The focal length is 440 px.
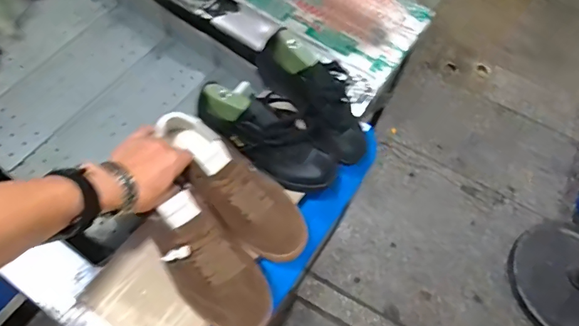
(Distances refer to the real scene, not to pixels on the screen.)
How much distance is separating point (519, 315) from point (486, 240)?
0.244m

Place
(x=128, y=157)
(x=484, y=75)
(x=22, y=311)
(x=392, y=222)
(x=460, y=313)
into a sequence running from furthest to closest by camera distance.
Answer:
(x=484, y=75)
(x=392, y=222)
(x=460, y=313)
(x=22, y=311)
(x=128, y=157)

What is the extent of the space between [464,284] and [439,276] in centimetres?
7.6

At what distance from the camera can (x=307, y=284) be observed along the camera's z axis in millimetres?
1363

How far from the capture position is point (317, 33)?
0.925 metres

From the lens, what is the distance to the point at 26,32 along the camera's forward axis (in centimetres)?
79.8

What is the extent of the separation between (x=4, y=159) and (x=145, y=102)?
0.233 m

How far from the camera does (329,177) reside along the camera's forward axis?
667mm

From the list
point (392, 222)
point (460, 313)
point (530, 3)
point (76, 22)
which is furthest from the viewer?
point (530, 3)

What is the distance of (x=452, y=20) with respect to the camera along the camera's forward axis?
208.4cm

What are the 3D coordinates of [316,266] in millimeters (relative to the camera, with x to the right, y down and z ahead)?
(83, 325, 1390)

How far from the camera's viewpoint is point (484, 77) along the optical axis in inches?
70.08

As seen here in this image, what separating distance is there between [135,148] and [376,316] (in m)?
1.032

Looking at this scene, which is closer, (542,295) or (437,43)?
(542,295)

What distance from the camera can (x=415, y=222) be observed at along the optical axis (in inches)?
59.46

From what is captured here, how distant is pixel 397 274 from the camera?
1.407 meters

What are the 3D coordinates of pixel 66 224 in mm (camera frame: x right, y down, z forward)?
(-213, 58, 424)

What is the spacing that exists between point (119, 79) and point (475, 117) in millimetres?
1362

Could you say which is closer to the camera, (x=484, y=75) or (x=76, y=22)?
(x=76, y=22)

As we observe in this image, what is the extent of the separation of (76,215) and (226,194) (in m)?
0.194

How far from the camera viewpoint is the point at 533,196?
5.110 ft

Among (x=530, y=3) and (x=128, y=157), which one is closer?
(x=128, y=157)

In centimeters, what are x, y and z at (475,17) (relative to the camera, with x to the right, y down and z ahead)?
(86.7, -68.0, 207.3)
